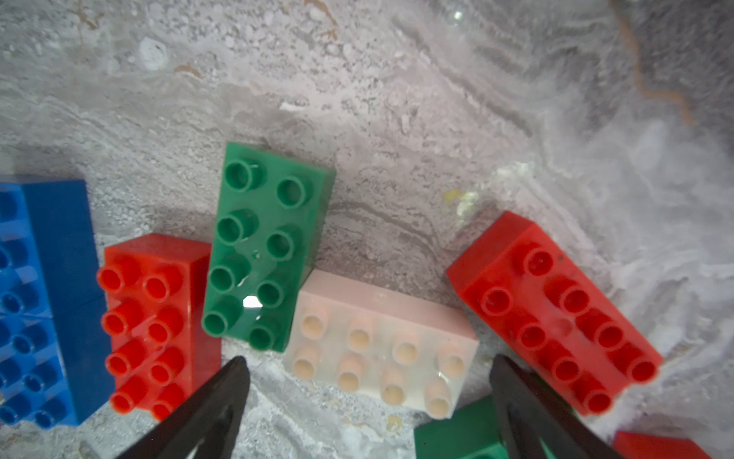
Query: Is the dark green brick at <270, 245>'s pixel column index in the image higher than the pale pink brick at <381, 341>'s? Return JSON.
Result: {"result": "no"}
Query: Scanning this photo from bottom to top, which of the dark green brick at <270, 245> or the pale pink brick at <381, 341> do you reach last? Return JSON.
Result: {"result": "the dark green brick"}
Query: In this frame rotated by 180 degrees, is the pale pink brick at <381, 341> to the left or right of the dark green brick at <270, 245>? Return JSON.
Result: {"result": "left"}
